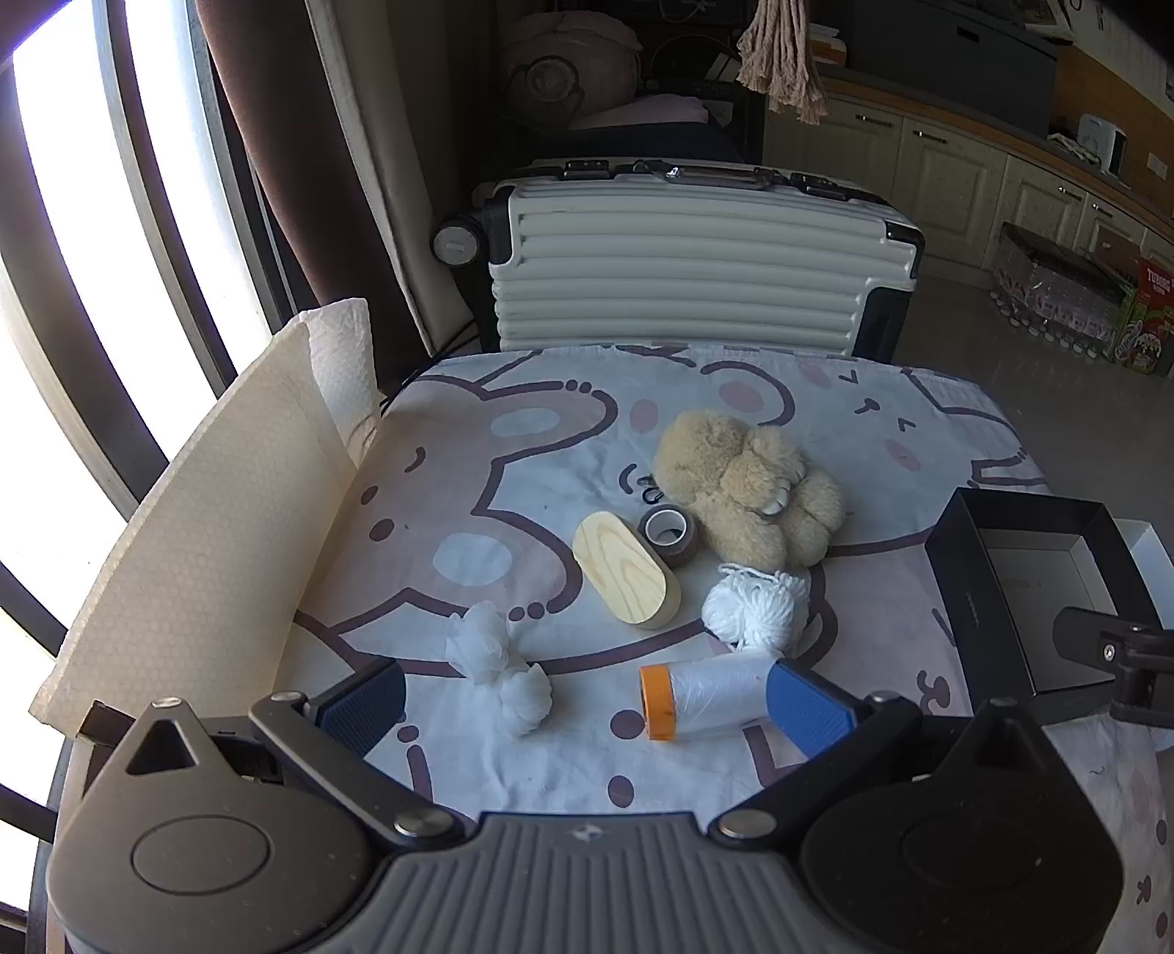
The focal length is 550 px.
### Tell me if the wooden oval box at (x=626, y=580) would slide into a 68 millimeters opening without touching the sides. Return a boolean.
True

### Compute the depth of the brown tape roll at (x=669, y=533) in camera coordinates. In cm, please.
Approx. 39.0 centimeters.

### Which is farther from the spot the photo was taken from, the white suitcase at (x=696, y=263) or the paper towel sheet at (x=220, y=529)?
The white suitcase.

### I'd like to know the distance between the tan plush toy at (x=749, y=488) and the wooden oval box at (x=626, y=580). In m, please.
Approx. 0.105 meters.

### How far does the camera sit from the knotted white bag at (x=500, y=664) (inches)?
Approx. 12.3 inches.

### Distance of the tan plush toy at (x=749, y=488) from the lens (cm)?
Approx. 36.2 centimeters.

